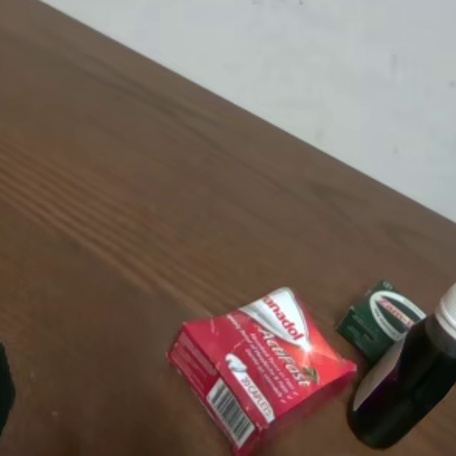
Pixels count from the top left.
Q: Taking the green packet as the fixed target, in which direction, right or left, must the red Panadol box at (x=253, y=355) travel within the frame?
A: right
Q: If you use the bottle as a reference, is the red Panadol box at (x=253, y=355) on the left or the right in the photo?
A: left
Q: If the gripper fingers can only open to 3.4 cm, is the red Panadol box at (x=253, y=355) too wide to fit between them? Answer yes or no.
A: yes
